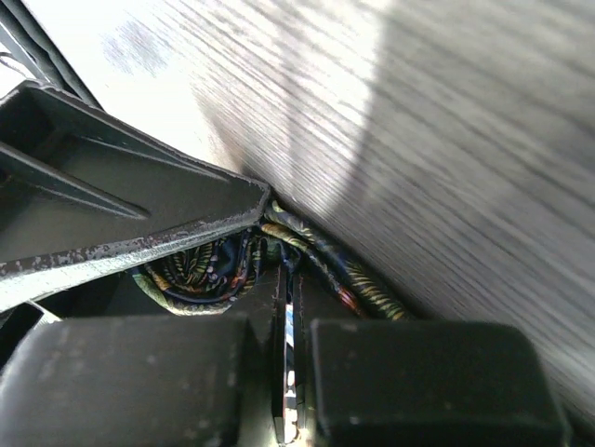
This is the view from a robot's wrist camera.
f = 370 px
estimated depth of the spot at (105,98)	254 mm
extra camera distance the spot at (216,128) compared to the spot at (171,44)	23 mm
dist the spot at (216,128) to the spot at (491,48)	95 mm
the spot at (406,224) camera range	71 mm
